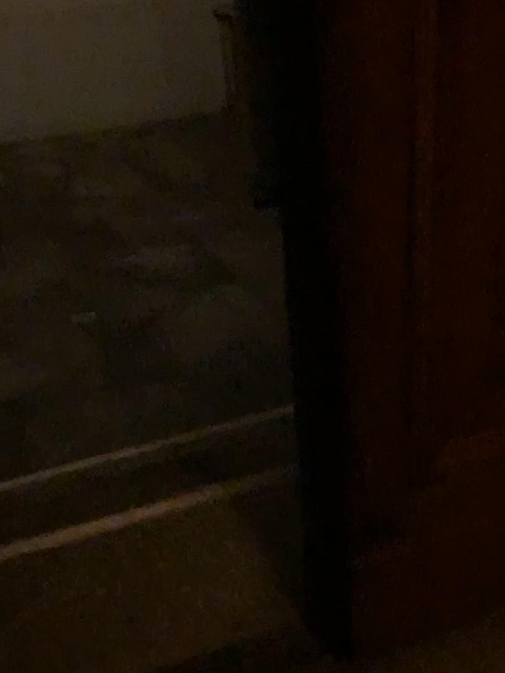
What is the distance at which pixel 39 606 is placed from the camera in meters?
2.01

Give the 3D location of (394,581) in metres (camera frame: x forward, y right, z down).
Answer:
(1.83, 0.30, 0.51)

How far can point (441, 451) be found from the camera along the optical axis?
172cm

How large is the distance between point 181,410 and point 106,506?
1.68m

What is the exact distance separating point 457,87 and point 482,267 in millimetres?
336

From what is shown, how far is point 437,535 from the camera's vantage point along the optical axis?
1818 mm

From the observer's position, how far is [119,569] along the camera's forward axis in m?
2.11

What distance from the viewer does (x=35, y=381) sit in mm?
4513

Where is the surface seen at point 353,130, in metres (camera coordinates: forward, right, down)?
(1.37, 0.16, -0.32)

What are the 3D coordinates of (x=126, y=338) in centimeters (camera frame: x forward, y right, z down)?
(486, -68, 2)

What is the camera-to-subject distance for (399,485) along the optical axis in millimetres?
1716

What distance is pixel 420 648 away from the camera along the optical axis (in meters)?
1.84

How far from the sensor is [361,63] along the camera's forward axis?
4.34 feet

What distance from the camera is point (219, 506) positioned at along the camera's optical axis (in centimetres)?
228
